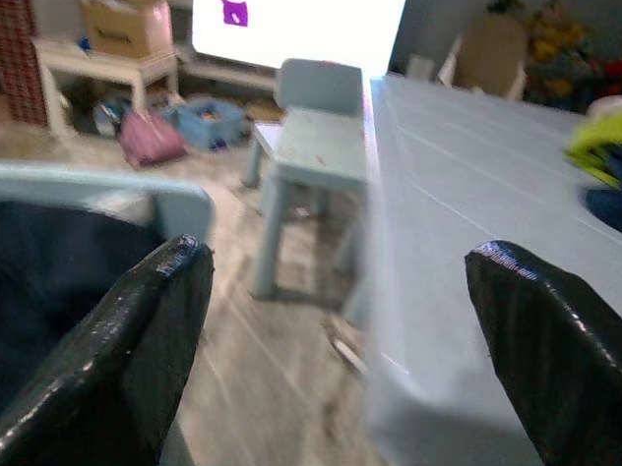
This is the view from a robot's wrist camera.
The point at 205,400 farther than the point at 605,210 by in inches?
20.5 inches
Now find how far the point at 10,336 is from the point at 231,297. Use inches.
32.7 inches
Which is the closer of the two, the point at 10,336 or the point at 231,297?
the point at 10,336
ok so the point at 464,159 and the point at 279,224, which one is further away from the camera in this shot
the point at 279,224
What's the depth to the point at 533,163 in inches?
18.4 inches
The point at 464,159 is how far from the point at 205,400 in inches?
29.7 inches
